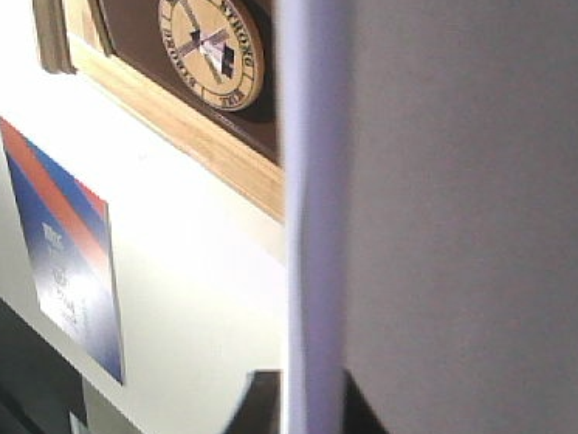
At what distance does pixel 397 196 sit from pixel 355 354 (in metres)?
0.189

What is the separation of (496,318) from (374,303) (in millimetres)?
183

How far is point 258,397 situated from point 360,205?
0.293m

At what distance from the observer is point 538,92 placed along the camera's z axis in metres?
0.173

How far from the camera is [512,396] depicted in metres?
0.245

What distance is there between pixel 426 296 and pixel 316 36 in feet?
0.700

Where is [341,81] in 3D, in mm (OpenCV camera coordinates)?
(5, -13, 71)

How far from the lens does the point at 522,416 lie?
0.261m

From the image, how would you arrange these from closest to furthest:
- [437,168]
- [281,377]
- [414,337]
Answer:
[281,377]
[437,168]
[414,337]

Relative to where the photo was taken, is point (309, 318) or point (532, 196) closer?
point (309, 318)

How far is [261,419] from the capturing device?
0.315 ft

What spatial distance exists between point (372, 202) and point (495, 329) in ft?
0.500

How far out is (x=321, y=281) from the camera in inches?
2.98

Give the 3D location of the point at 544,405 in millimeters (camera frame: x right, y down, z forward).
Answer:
(81, 59, 240)

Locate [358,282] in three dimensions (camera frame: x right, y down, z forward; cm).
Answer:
(3.8, 3.6, 41.3)

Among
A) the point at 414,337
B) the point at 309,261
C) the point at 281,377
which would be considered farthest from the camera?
the point at 414,337

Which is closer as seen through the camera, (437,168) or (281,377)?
(281,377)

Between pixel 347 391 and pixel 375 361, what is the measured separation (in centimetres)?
31.2

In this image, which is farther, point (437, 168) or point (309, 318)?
point (437, 168)

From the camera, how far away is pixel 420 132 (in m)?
0.241

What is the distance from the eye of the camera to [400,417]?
37.2 cm

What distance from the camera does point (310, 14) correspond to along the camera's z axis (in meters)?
0.067

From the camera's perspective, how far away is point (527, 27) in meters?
0.160
